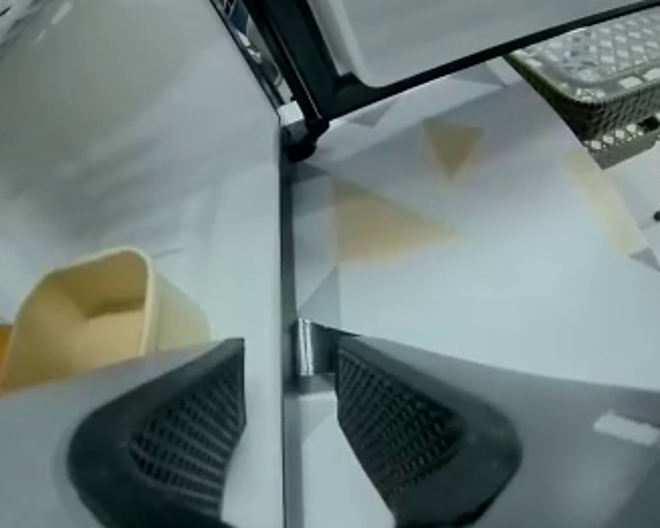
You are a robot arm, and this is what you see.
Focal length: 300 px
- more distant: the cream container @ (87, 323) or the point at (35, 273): the point at (35, 273)
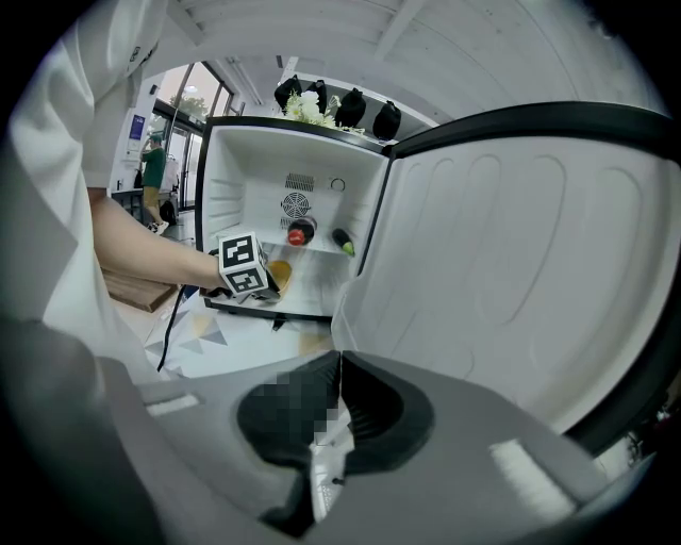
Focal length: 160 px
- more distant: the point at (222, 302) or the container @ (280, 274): the container @ (280, 274)
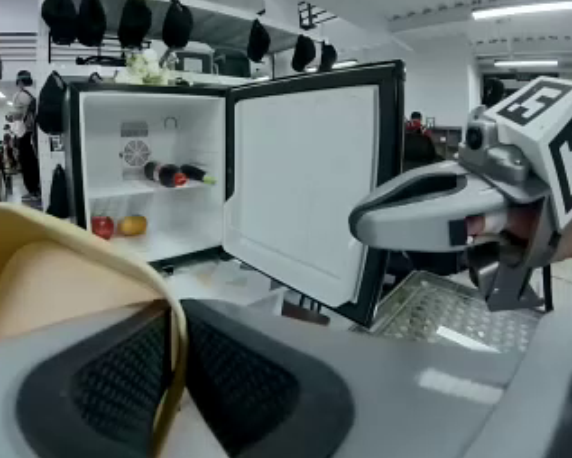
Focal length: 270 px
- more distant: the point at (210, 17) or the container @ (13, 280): the point at (210, 17)
